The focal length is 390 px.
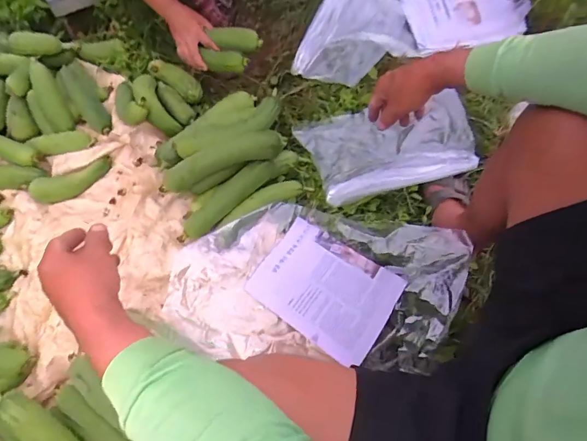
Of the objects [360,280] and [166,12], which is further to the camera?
[166,12]

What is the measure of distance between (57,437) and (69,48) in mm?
907

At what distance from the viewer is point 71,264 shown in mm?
404

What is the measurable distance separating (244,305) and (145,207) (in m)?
0.308

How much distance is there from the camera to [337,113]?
98.1 centimetres

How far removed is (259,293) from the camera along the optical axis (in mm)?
794

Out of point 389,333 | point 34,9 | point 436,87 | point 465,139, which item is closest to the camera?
point 436,87

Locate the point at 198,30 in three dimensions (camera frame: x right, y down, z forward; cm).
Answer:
(-22.2, -44.1, 91.2)

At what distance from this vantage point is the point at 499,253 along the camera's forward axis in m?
0.524

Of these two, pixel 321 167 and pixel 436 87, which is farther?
pixel 321 167

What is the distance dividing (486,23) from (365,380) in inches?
40.64

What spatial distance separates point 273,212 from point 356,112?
34.1cm

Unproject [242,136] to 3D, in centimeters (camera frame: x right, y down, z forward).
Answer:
(-10.5, -17.2, 80.1)

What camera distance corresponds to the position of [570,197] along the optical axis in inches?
19.44

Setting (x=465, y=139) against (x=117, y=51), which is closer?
(x=465, y=139)

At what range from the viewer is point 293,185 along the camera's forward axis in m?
0.879

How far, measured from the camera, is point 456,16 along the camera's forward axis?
1.079m

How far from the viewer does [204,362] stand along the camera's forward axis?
0.343 meters

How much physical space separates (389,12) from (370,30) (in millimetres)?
115

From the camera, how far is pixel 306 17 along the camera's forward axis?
3.681 feet

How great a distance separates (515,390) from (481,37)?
97.9 cm

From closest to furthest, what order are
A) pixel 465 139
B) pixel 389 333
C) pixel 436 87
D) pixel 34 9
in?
pixel 436 87, pixel 389 333, pixel 465 139, pixel 34 9

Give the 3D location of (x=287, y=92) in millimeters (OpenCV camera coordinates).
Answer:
(-16, -323, 987)
